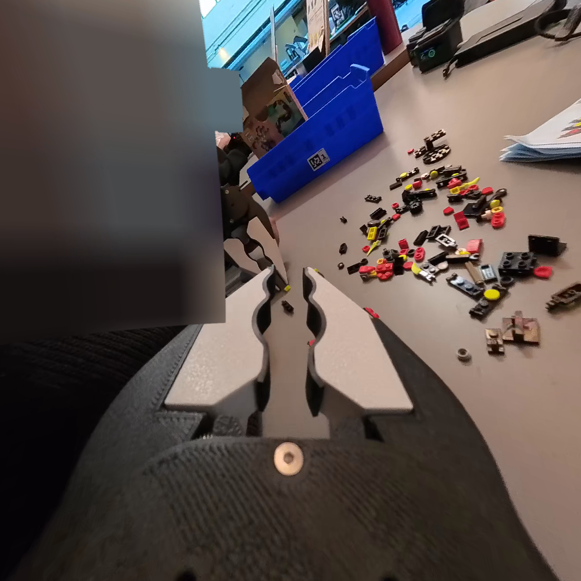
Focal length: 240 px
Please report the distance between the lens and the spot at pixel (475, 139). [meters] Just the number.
0.293
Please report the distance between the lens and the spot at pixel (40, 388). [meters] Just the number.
0.189
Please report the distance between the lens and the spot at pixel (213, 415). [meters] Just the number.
0.063
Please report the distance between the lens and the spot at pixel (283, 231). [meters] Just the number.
0.466
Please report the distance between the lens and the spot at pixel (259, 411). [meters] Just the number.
0.233
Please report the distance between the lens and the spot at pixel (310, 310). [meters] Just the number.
0.106
